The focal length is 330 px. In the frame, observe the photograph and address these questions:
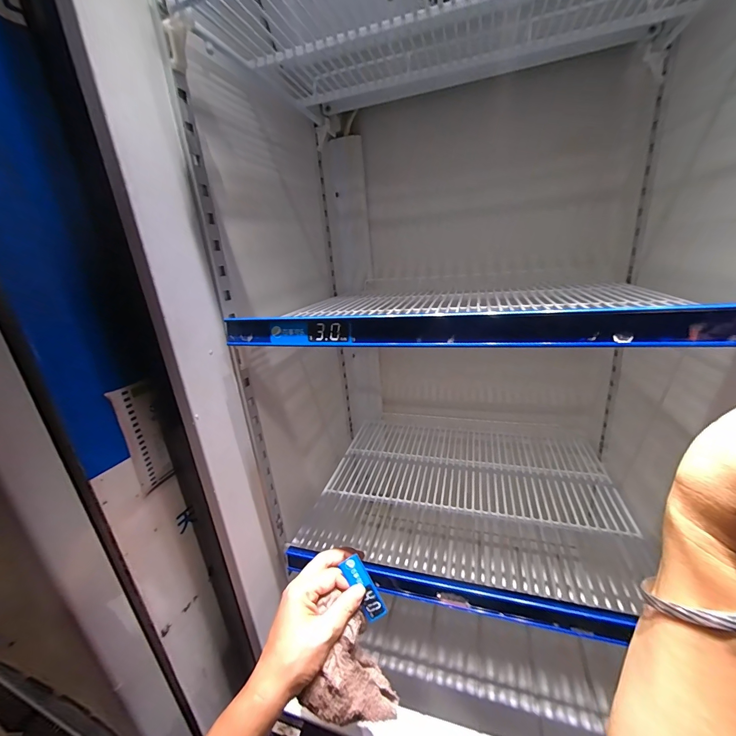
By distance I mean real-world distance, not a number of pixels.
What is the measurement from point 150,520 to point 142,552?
3.3cm

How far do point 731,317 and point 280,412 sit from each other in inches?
17.32

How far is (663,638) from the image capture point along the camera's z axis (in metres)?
0.197

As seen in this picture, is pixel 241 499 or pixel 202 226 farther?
pixel 241 499

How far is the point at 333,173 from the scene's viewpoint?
0.588 meters

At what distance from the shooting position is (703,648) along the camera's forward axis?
0.599ft

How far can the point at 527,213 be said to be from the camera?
0.546 metres

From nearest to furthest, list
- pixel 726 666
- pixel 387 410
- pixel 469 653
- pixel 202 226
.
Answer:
1. pixel 726 666
2. pixel 202 226
3. pixel 469 653
4. pixel 387 410

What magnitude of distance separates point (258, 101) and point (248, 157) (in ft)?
0.233

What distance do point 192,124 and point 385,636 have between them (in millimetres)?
721

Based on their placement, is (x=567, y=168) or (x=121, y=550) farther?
(x=567, y=168)

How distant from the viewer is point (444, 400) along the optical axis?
2.264 ft

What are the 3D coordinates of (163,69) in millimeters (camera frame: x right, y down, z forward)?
(-174, -253, 282)

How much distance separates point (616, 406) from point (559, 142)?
40.8cm

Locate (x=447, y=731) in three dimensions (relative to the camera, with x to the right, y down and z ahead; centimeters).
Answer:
(10.3, 46.7, 42.8)

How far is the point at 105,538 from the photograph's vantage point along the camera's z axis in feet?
1.055

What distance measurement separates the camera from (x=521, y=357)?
2.063 feet

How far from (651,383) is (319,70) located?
1.765 ft

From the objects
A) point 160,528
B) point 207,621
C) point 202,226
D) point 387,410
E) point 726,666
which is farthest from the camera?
point 387,410

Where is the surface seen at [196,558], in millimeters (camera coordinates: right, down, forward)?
(-210, 233, 407)

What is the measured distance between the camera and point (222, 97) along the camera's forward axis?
13.34 inches

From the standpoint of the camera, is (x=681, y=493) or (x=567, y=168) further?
(x=567, y=168)

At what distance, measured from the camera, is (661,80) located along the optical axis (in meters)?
0.387
